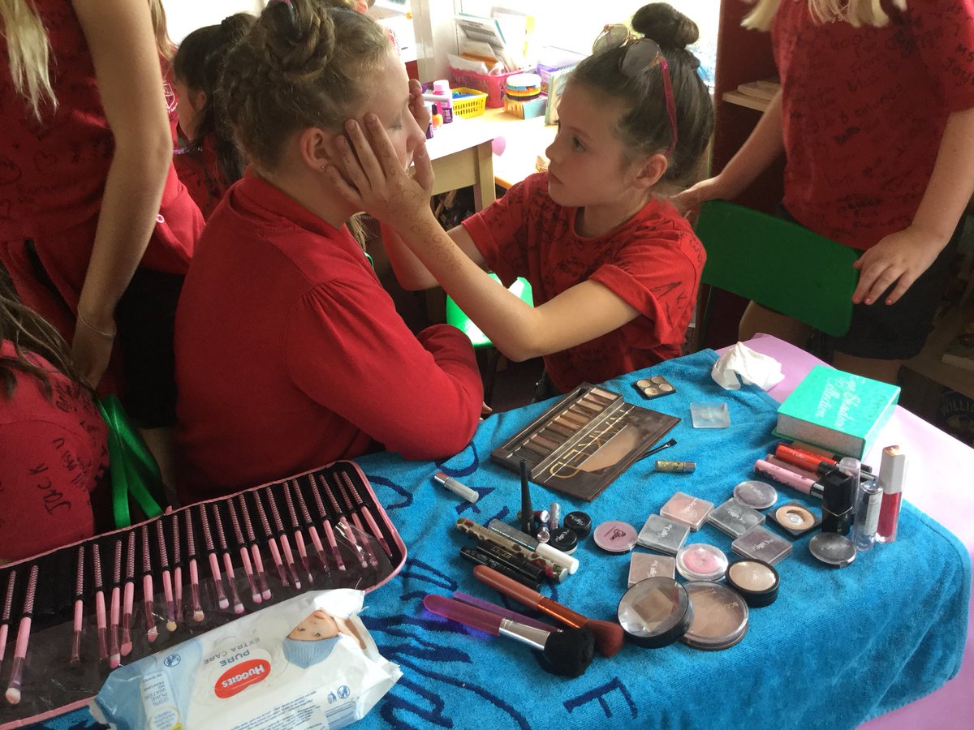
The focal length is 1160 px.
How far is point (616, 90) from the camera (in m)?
1.259
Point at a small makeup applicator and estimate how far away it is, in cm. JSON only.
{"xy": [551, 644], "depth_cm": 92.0}
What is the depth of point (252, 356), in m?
1.103
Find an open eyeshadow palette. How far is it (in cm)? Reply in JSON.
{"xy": [584, 441], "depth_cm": 114.5}
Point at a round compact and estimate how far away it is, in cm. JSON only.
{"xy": [656, 612], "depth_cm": 95.0}
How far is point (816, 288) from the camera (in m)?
1.432
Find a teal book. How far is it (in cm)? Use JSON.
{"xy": [837, 410], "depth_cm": 110.9}
